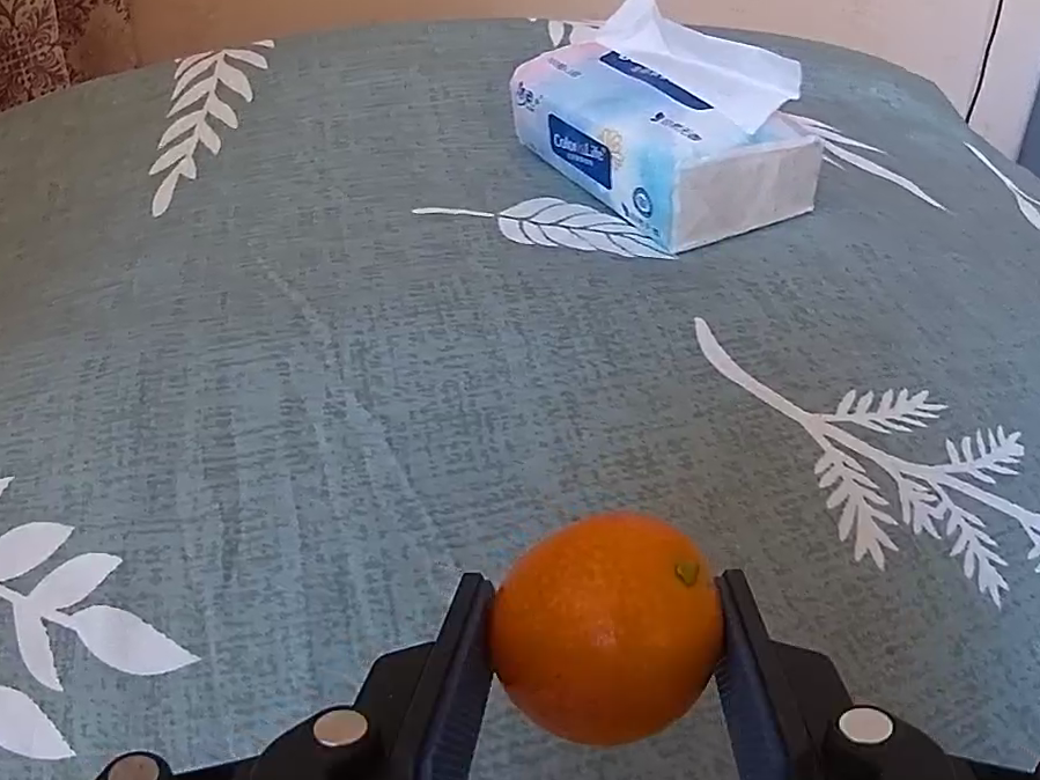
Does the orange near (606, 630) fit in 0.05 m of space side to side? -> Yes.
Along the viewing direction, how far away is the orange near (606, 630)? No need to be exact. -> Approximately 0.10 m.
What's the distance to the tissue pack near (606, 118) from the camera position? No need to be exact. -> Approximately 0.28 m.
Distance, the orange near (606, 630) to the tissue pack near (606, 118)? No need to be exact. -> Approximately 0.24 m.
